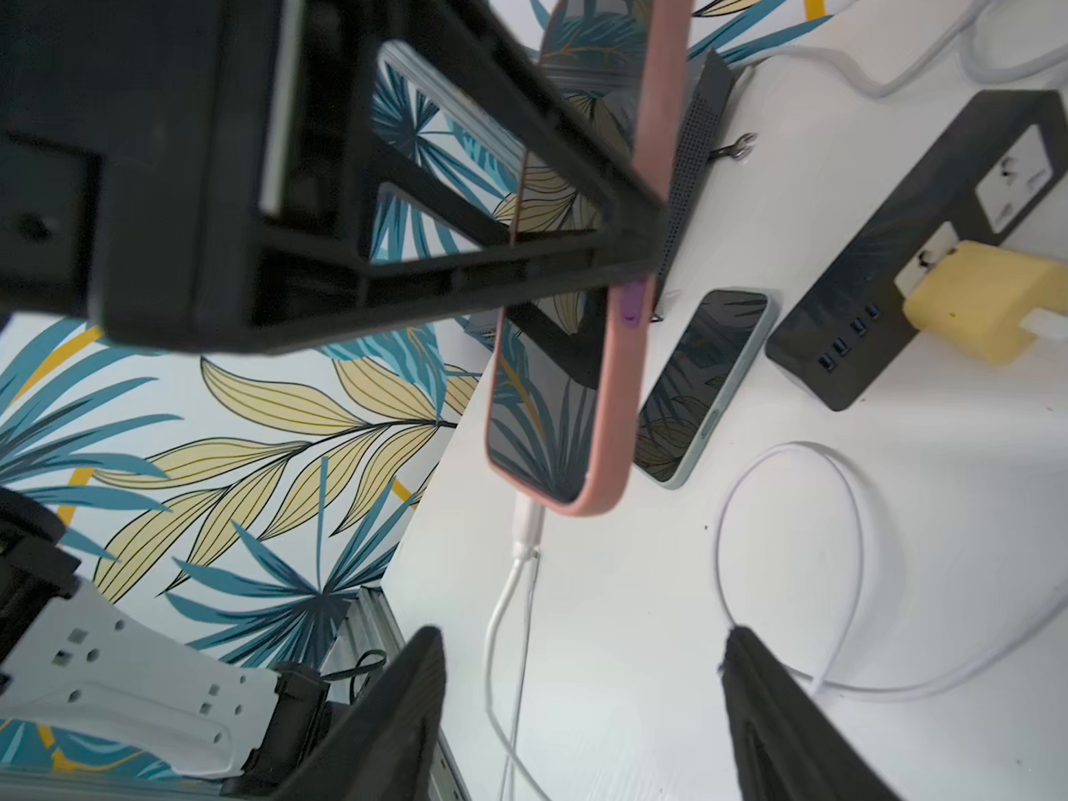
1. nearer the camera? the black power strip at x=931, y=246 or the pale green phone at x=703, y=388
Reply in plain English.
Comparing the black power strip at x=931, y=246 with the pale green phone at x=703, y=388, the nearer to the camera is the black power strip.
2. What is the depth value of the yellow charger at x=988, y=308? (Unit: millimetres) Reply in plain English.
The distance from the camera to the yellow charger at x=988, y=308 is 197 mm.
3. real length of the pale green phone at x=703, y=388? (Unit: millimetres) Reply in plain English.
Tip to tip, the pale green phone at x=703, y=388 measures about 147 mm.
